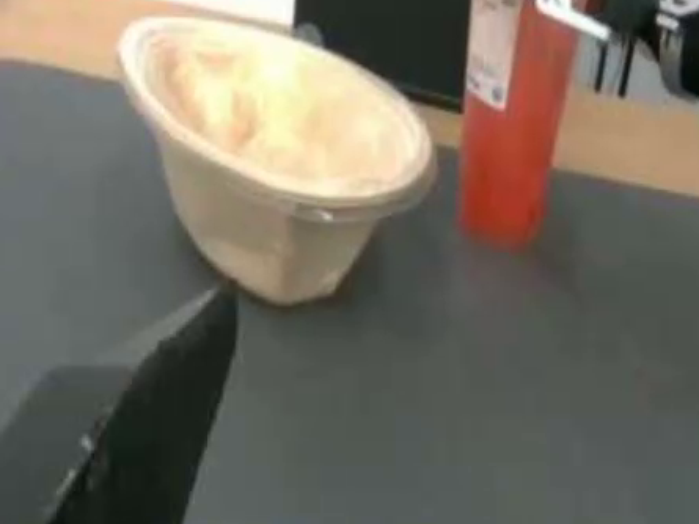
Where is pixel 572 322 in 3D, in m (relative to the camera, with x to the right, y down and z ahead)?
(0.129, 0.026, 0.429)

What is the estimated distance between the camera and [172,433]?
109 mm

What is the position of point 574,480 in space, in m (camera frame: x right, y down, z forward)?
(0.099, 0.072, 0.322)

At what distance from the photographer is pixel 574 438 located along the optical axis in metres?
0.35

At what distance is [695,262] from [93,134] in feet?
1.34

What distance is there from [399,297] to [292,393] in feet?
0.33

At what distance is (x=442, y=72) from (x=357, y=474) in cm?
45.3

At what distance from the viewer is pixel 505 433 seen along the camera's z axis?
34.2cm

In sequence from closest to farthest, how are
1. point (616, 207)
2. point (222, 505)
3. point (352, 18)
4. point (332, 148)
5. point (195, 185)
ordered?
point (222, 505) < point (195, 185) < point (332, 148) < point (616, 207) < point (352, 18)

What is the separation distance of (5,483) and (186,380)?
30 mm

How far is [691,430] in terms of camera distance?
1.177 ft

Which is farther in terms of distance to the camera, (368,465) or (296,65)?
(296,65)

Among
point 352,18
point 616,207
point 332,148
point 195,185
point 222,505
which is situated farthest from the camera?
point 352,18

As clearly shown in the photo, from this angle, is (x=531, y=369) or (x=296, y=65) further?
(x=296, y=65)

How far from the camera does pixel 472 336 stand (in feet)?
1.32

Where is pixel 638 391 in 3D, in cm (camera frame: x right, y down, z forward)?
(15.2, 5.1, 38.1)

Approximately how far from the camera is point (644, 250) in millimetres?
522

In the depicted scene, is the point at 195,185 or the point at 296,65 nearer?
the point at 195,185

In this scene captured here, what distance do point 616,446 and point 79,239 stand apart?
0.925 feet

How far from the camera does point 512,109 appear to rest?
1.508ft

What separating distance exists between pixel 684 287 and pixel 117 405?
1.489ft

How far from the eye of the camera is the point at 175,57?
46.9 cm

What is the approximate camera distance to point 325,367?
14.31 inches
